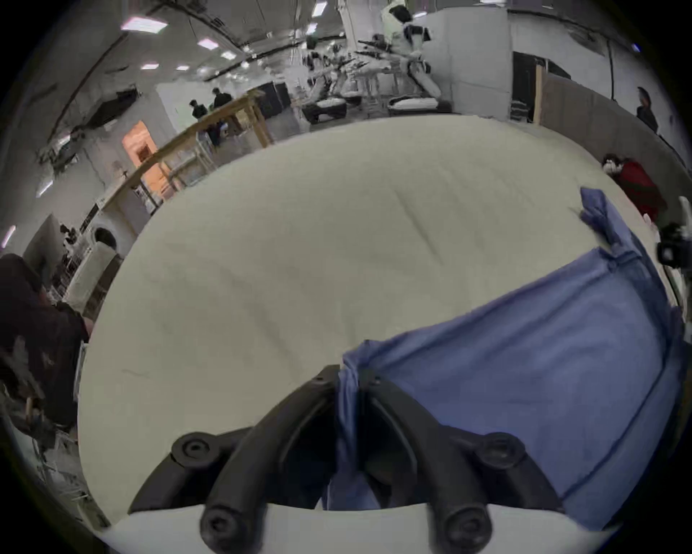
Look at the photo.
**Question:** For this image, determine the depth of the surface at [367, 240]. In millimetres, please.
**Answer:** 240 mm

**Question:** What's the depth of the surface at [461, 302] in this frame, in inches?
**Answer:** 6.6 in

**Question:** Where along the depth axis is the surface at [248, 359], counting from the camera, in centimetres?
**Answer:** 17.6 cm

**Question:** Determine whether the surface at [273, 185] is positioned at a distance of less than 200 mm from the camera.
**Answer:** nope

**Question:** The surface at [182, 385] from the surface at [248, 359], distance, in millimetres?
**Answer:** 104 mm

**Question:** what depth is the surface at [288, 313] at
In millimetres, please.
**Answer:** 199 mm

